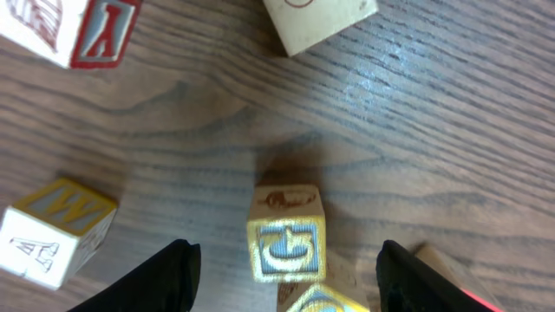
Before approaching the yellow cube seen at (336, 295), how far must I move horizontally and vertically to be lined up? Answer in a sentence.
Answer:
Centering the claw on the yellow cube seen at (336, 295) means moving it 1.0 in to the right and 1.3 in down.
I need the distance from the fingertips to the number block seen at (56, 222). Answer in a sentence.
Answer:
The number block seen at (56, 222) lies roughly 3.6 in from the fingertips.
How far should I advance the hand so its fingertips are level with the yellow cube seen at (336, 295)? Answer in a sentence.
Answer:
Moving straight along its axis, the tool tip reaches the level of the yellow cube seen at (336, 295) after 0.4 in.
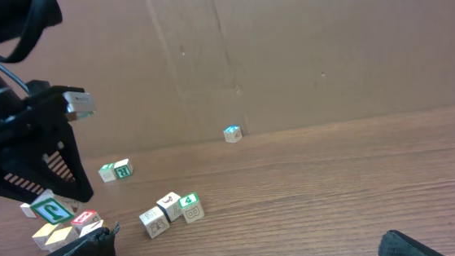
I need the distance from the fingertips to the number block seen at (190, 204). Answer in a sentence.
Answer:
The number block seen at (190, 204) lies roughly 12.6 in from the fingertips.
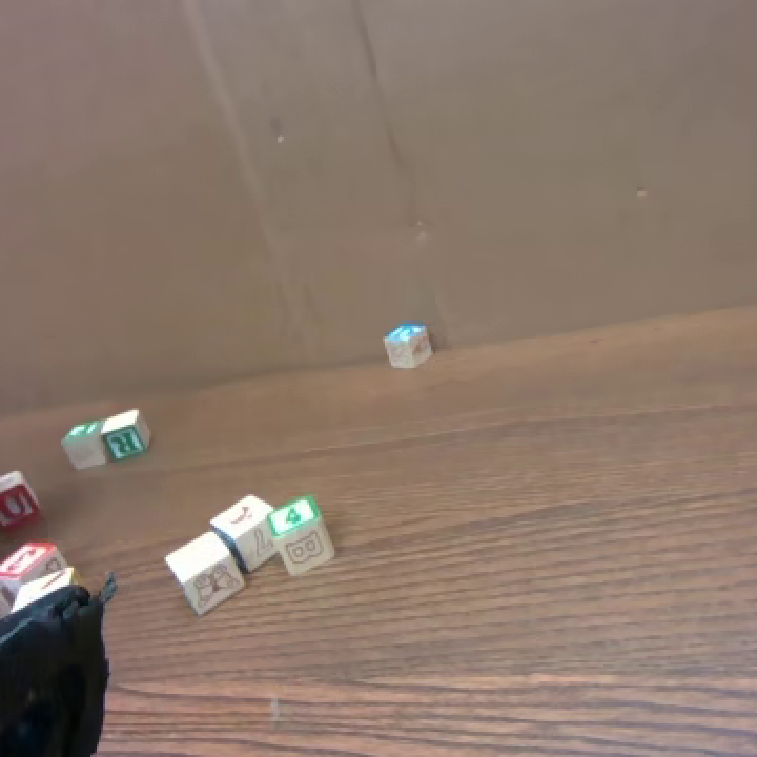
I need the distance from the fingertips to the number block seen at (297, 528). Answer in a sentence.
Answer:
The number block seen at (297, 528) lies roughly 12.6 in from the fingertips.
